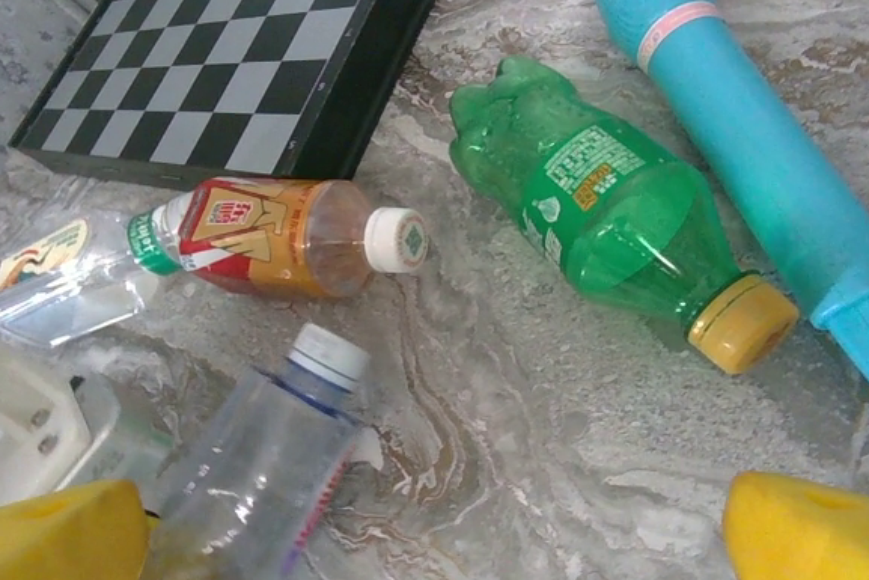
If a sheet were pulled sideways across the picture so it covered the teal pen-like tube before the green bottle seen at x=624, y=214, which side would it come from, left or right?
=> right
Which side of the teal pen-like tube, right or left from the camera's view, is nearer to the green bottle seen at x=624, y=214 for a hand to reach in?
=> left
